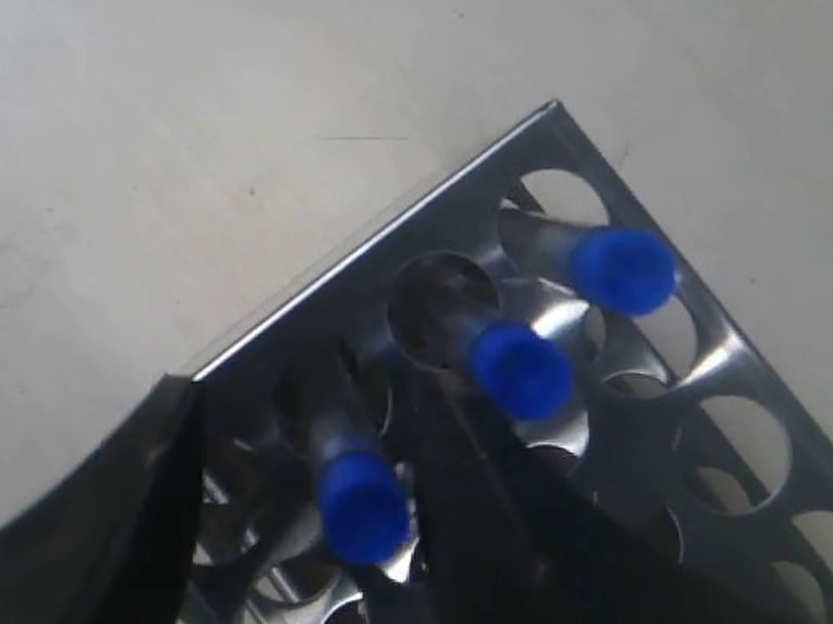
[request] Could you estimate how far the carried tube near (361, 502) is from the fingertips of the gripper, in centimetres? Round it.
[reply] Something like 2cm.
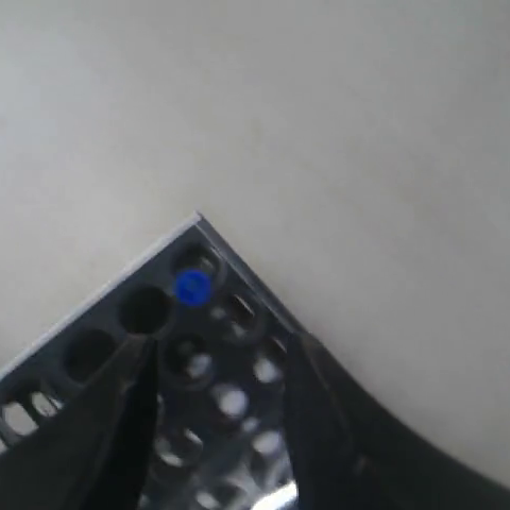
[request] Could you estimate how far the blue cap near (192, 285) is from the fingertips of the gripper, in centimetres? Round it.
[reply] Something like 5cm.
